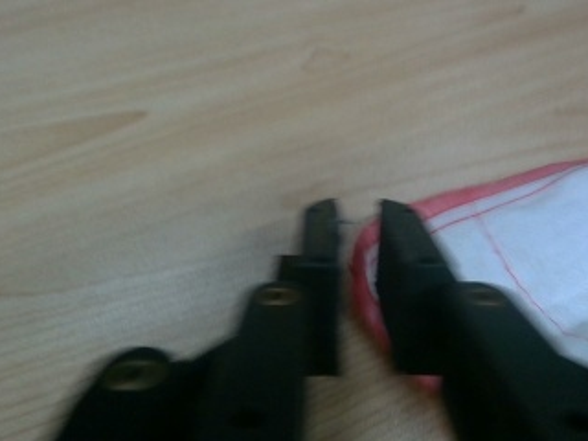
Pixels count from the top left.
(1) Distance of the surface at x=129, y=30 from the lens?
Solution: Looks like 6.8 in.
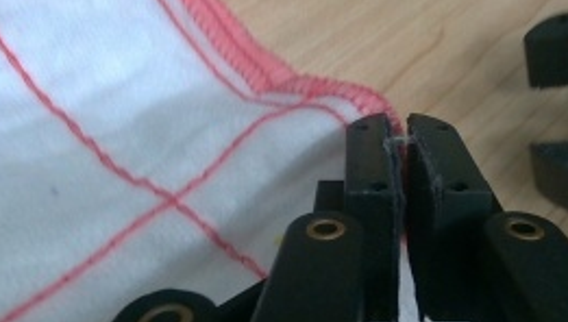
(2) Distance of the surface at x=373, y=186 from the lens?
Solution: Looks like 3.1 in.
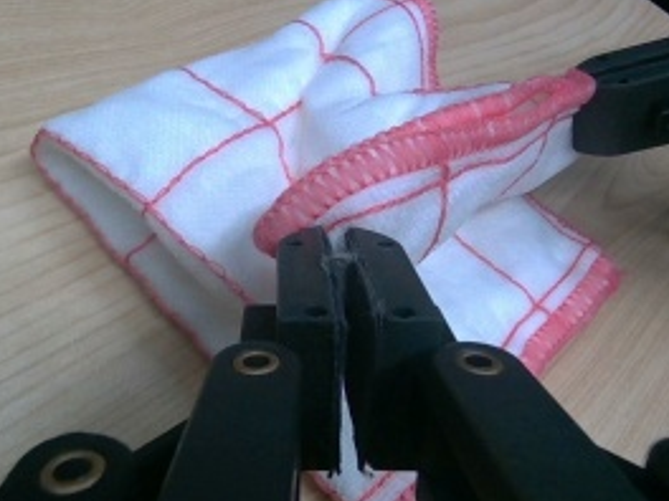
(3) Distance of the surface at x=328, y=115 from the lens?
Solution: Looks like 6.2 in.
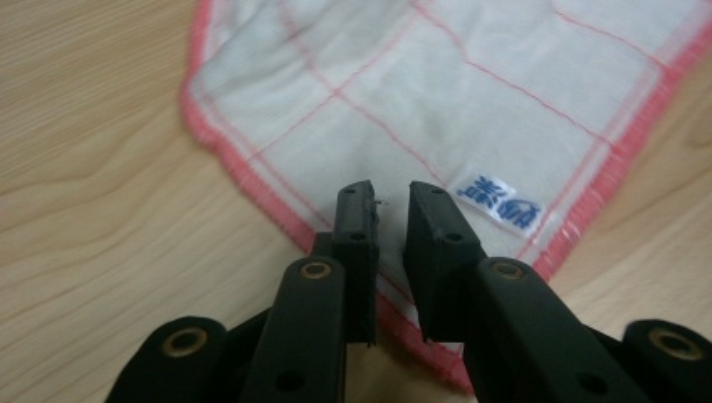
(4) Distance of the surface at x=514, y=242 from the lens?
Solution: Looks like 4.4 in.
